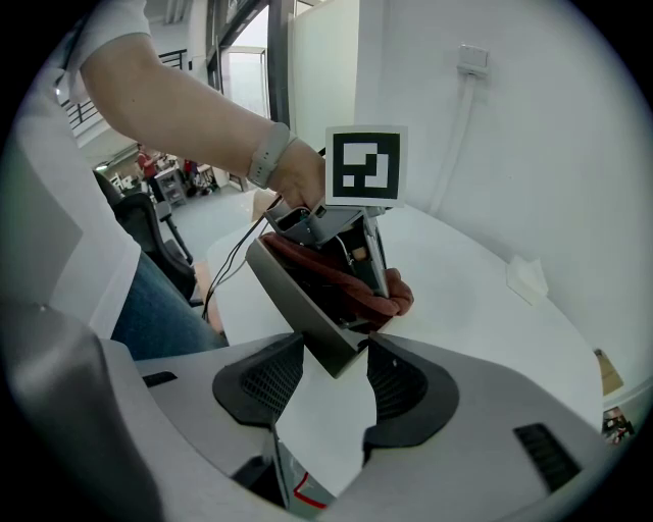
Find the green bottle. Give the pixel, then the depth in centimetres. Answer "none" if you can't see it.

none

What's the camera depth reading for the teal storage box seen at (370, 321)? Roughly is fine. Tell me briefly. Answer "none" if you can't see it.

none

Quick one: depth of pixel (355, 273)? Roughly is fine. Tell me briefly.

Approximately 16 cm.

